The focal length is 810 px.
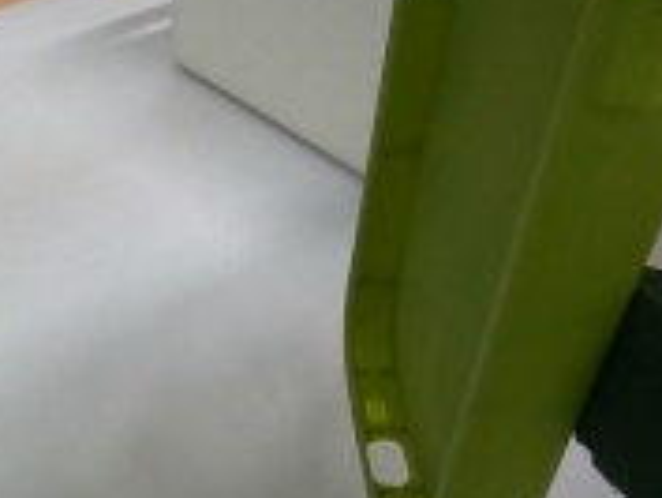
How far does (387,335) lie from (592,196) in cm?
10.3

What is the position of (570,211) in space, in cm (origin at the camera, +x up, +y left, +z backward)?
(0.4, -2.3, -8.6)

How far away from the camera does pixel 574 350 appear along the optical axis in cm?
9.1

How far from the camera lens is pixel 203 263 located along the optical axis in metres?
0.296

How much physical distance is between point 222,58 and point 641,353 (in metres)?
0.306

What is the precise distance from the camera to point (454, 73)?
0.152m

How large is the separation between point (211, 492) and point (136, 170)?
155mm

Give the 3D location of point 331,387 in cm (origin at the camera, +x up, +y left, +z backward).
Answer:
(-4.4, 0.1, -26.3)

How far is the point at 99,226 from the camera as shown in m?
0.302

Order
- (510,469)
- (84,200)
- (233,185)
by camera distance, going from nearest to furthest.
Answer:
(510,469) < (84,200) < (233,185)

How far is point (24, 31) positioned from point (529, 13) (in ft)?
1.159

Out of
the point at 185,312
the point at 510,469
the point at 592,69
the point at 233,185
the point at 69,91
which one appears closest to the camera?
the point at 592,69

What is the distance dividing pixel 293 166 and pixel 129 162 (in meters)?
0.070

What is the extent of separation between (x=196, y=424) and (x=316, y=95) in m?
0.156

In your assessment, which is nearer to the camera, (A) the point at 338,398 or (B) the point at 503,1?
(B) the point at 503,1

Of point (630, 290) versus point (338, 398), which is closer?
point (630, 290)

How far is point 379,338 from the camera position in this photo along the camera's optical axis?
18.2cm

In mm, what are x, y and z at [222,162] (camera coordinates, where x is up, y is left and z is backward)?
(37, 47, -346)

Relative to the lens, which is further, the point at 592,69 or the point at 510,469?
the point at 510,469

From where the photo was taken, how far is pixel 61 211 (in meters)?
0.305

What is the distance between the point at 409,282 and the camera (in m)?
0.173

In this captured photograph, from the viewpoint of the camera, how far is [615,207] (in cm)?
8.4

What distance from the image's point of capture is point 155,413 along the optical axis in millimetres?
242
